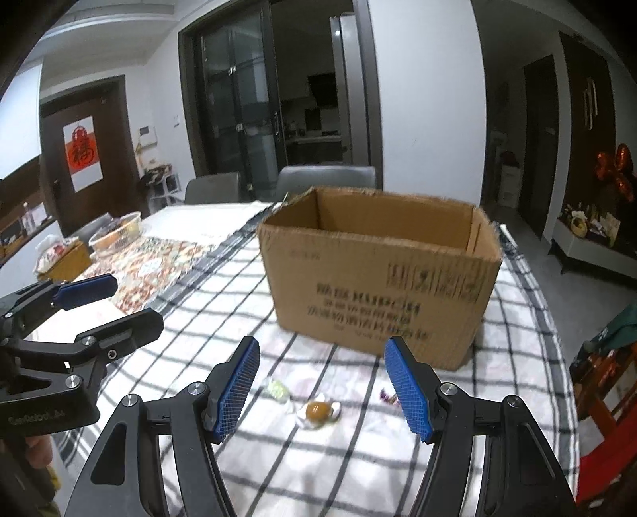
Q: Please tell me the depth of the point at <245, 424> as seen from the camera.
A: approximately 214 mm
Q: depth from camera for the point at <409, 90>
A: approximately 972 mm
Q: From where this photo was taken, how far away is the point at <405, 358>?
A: approximately 97 mm
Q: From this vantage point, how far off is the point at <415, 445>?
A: approximately 179 mm
